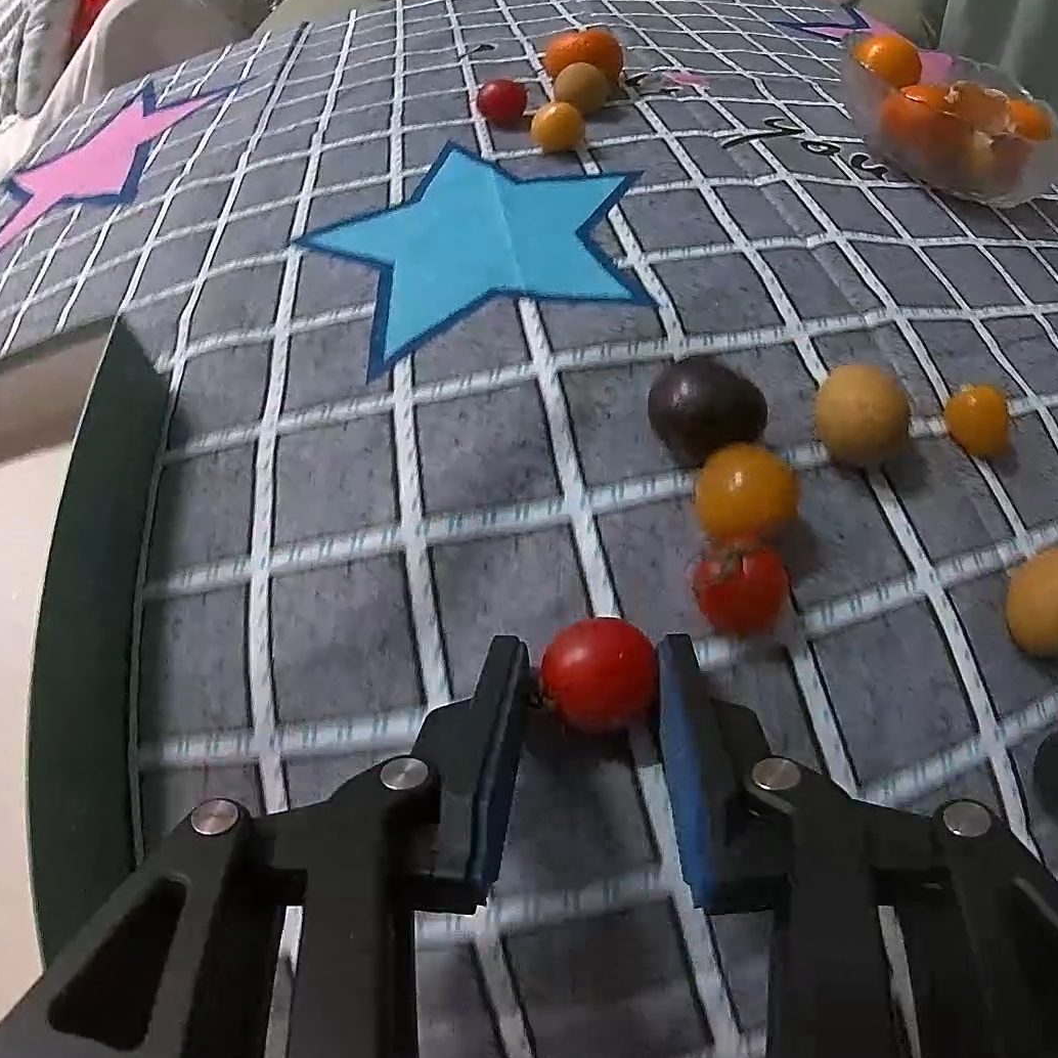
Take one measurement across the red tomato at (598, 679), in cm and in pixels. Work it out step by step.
True span ≈ 2.2 cm
Endpoints: (598, 618), (598, 732)
Apparent span = 732 - 618 = 114 px
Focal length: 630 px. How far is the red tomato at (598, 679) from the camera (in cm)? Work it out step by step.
Distance from the camera = focal length · true span / apparent span = 630 · 2.2 / 114 = 12.2 cm
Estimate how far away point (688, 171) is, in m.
0.230
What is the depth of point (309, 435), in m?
0.157
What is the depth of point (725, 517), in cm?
13.2
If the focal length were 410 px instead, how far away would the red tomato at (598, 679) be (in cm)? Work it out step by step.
Distance from the camera = focal length · true span / apparent span = 410 · 2.2 / 114 = 7.9 cm
